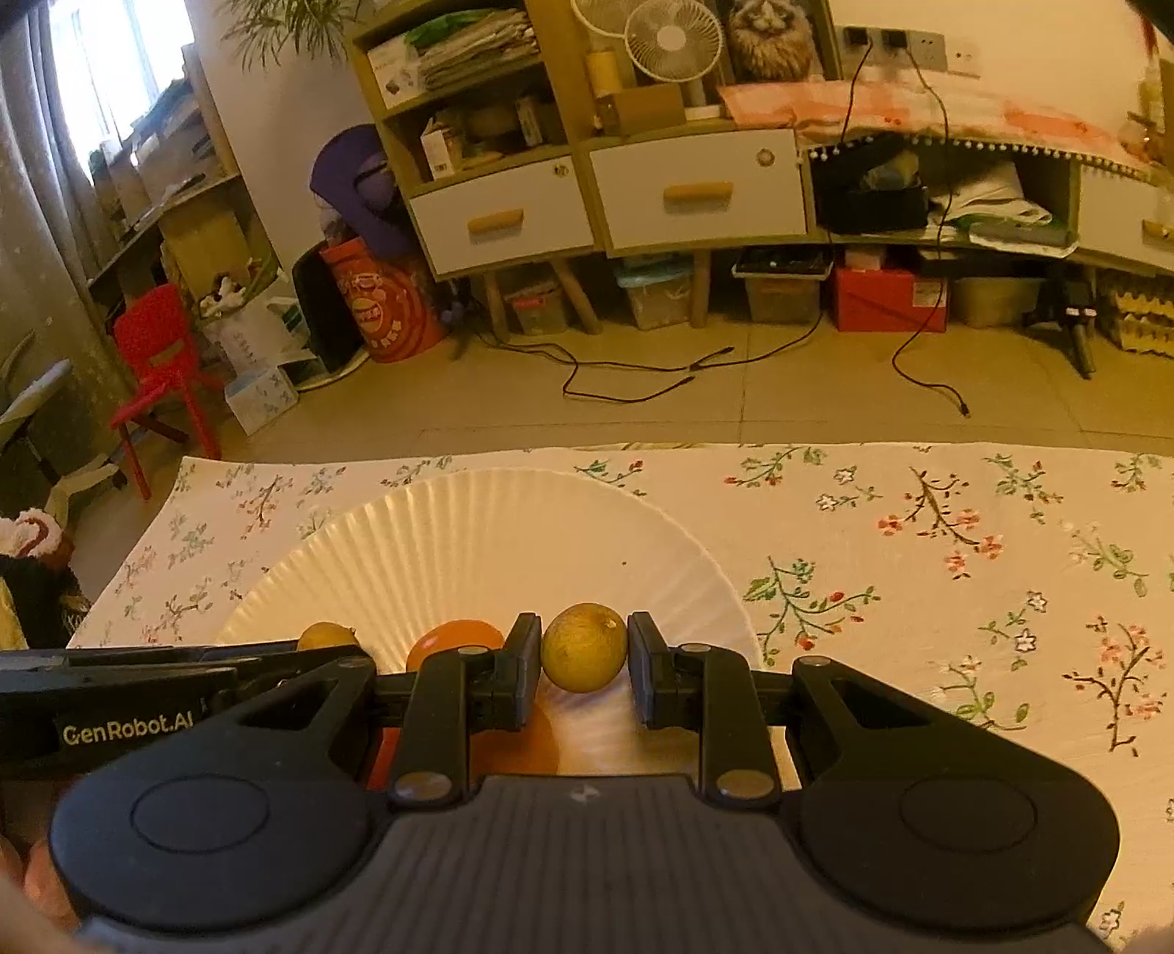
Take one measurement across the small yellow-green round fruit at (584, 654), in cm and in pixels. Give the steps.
Actual size ≈ 2.5 cm
Endpoints: (584, 602), (584, 694)
Size in pixels = 694 − 602 = 92 px
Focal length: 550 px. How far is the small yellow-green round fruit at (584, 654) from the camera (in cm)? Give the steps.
Distance from the camera = focal length × actual size / size in pixels = 550 × 2.5 / 92 = 14.9 cm
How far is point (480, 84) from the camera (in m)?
0.771
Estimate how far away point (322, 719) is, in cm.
6.9
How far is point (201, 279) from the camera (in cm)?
126.7
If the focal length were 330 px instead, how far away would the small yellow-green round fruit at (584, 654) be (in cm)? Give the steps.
Distance from the camera = focal length × actual size / size in pixels = 330 × 2.5 / 92 = 9.0 cm
